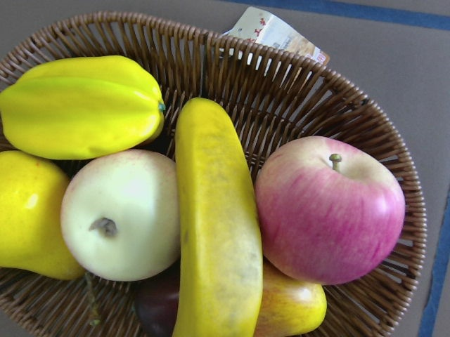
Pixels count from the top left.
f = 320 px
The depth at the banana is 14.7 centimetres.
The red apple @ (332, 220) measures 7.2 centimetres across.
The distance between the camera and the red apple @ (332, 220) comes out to 15.2 centimetres.
